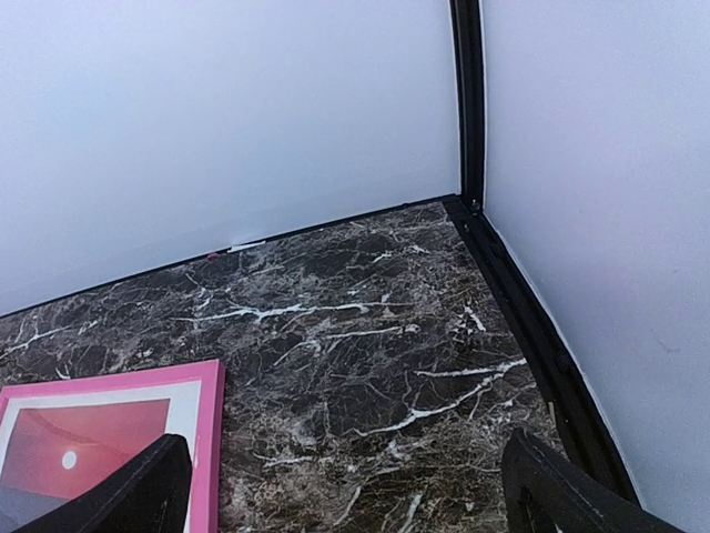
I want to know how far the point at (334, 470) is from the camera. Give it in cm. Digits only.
31.5
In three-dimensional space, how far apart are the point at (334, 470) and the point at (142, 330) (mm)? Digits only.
346
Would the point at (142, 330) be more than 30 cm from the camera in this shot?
yes
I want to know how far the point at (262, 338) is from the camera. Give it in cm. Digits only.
44.3
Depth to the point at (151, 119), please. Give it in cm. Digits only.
45.1
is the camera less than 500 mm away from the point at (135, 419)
yes
